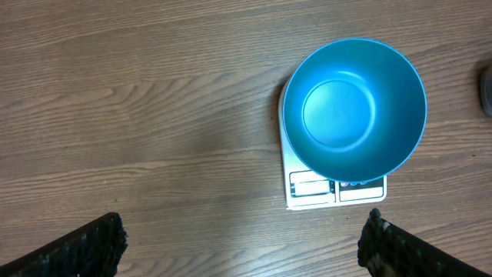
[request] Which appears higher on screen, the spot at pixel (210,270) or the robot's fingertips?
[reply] the robot's fingertips
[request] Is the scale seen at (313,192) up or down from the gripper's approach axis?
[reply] down
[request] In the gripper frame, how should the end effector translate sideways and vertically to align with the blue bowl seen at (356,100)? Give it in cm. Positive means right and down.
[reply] (15.6, 3.5)
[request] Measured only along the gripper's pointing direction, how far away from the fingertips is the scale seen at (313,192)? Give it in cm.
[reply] 23.5
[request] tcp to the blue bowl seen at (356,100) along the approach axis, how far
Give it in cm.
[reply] 27.4
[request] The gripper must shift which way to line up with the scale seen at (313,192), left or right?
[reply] right
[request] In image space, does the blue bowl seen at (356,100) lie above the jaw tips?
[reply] yes
